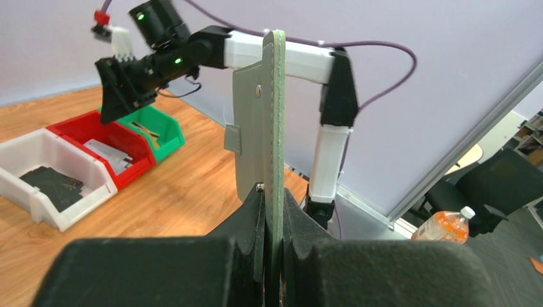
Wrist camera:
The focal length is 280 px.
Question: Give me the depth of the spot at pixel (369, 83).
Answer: 79.7 centimetres.

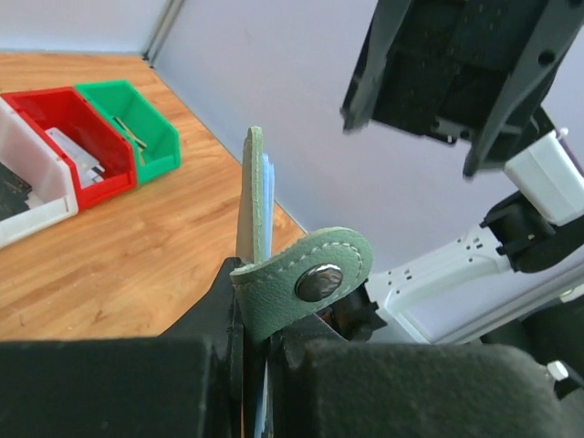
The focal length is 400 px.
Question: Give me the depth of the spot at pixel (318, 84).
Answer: 86.9 centimetres.

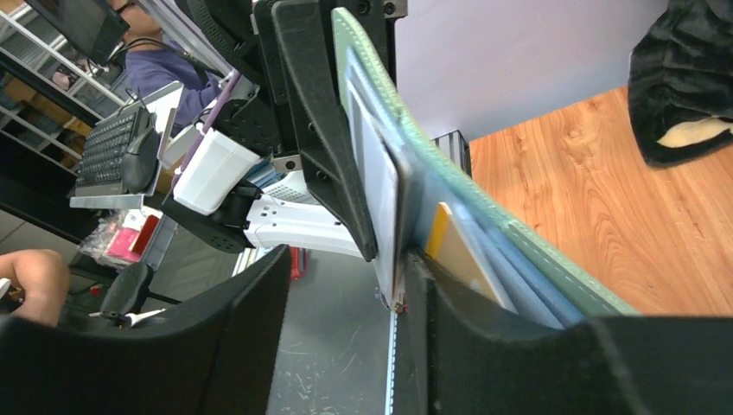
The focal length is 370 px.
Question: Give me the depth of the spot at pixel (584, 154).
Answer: 54.0 centimetres.

